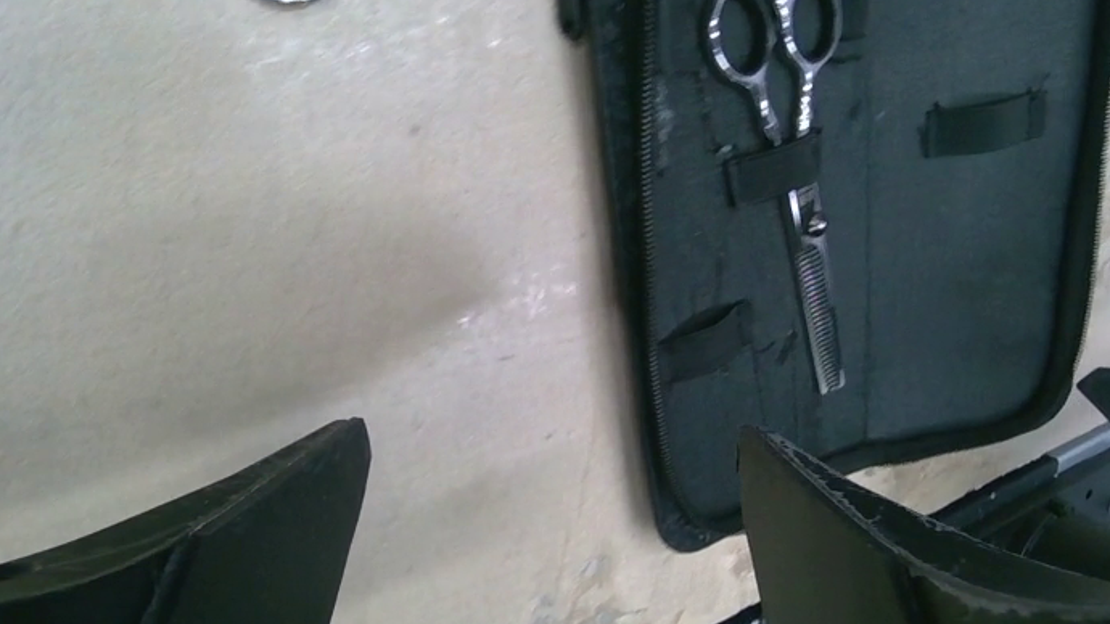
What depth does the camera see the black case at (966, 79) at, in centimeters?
I'd estimate 23.6cm.
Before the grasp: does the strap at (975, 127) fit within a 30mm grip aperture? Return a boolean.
True
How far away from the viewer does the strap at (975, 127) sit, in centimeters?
It's roughly 24.1cm from the lens.
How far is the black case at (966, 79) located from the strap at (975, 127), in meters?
About 0.017m.
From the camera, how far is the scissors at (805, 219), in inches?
Roughly 9.0in from the viewpoint.
